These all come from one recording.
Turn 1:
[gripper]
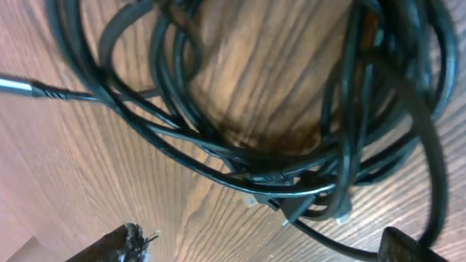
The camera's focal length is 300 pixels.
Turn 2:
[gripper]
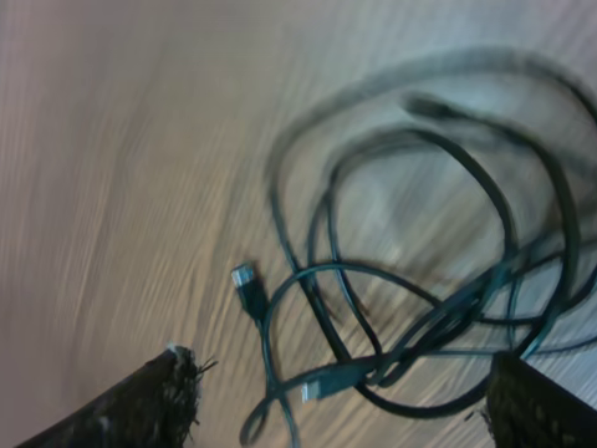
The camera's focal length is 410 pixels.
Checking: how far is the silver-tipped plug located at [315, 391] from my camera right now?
~29.1 cm
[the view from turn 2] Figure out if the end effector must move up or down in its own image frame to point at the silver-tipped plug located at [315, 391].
down
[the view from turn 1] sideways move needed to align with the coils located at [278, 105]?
right 0.6 cm
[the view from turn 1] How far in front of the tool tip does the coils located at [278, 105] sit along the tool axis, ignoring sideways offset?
~6.2 cm
